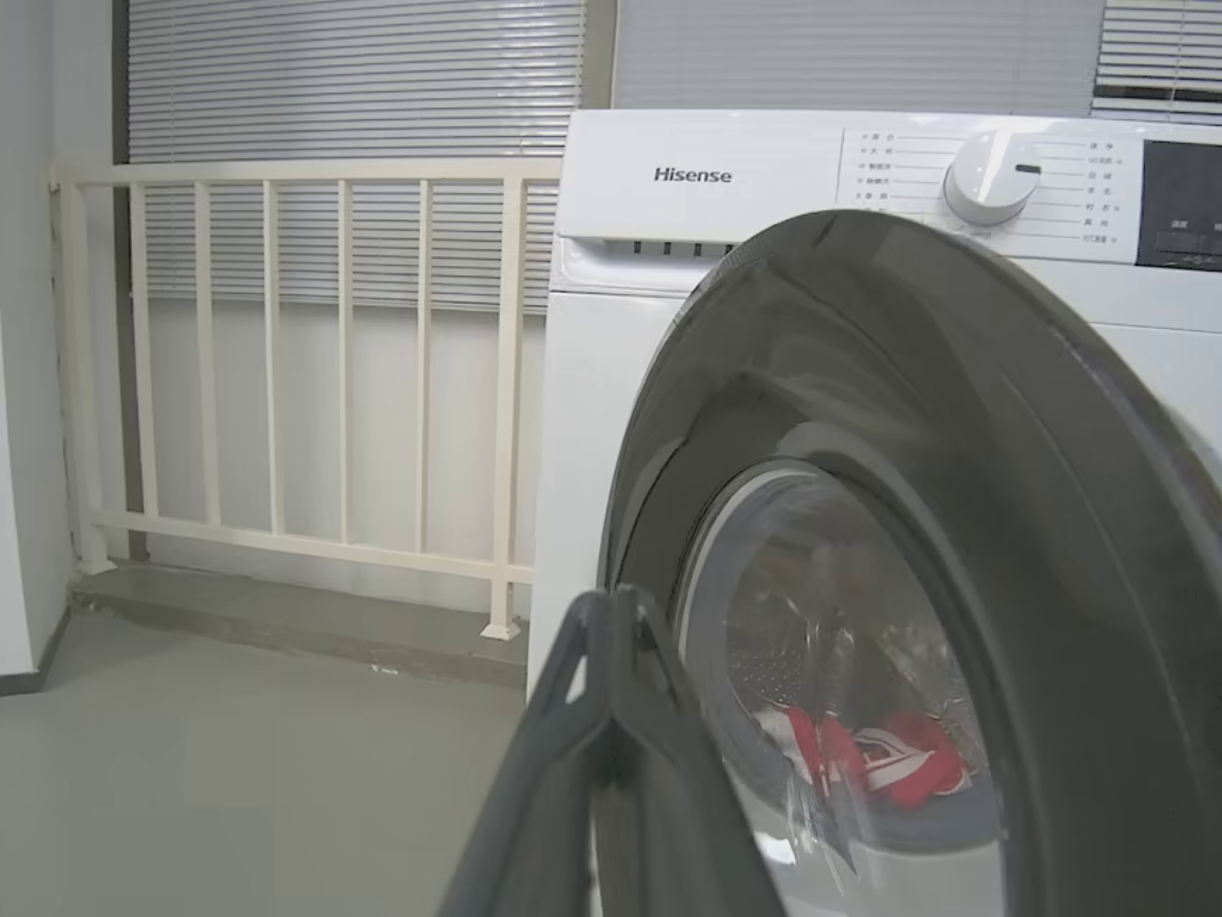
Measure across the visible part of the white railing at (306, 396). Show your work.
Physical size ~ 67.4 cm
Edges: (306, 160), (306, 555)
Size in the image = 555 - 160 = 395 px
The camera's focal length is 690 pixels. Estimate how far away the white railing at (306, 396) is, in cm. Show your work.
Depth = focal length * physical size / size in the image = 690 * 67.4 / 395 = 117.7 cm
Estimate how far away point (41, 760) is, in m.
0.857
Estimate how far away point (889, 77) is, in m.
1.193
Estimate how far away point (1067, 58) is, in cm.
111.7
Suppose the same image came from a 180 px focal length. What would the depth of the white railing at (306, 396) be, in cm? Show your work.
Depth = focal length * physical size / size in the image = 180 * 67.4 / 395 = 30.7 cm
